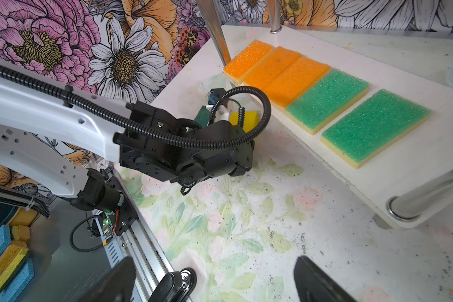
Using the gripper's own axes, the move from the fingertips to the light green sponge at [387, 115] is 25.4 cm right, 3.4 cm up and 19.4 cm forward.
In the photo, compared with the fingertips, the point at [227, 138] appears higher.
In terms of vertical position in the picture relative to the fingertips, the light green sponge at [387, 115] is further up.
